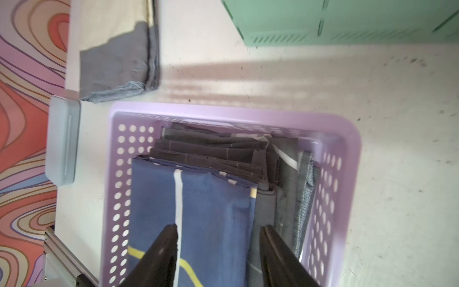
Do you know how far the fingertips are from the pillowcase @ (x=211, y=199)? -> Roughly 0.056 m.
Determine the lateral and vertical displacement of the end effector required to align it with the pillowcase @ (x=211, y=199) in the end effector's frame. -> Left: 0.012 m; down: 0.022 m.
